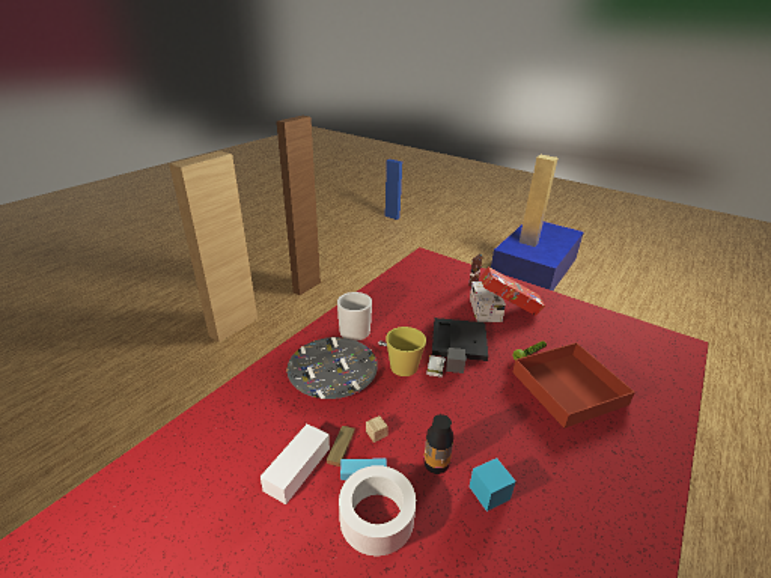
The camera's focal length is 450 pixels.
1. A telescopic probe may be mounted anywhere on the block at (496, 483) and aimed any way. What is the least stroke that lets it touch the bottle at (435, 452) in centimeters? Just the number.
4.4
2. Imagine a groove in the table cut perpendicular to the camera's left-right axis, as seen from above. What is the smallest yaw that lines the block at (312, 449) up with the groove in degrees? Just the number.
27
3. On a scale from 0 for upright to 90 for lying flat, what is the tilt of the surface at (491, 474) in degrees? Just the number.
90
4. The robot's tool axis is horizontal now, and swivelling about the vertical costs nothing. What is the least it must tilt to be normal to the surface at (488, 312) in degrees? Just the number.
2
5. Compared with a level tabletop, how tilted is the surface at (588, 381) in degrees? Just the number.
1
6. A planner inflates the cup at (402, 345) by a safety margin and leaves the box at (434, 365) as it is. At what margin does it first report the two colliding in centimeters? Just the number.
2.0
